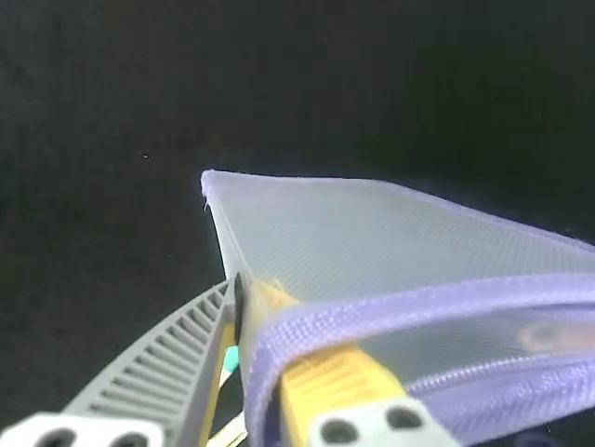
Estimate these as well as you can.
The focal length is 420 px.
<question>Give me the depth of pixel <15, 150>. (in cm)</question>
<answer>28.0</answer>
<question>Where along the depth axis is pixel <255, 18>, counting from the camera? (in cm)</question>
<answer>29.5</answer>
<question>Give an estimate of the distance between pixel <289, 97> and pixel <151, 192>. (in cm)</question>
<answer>11.6</answer>
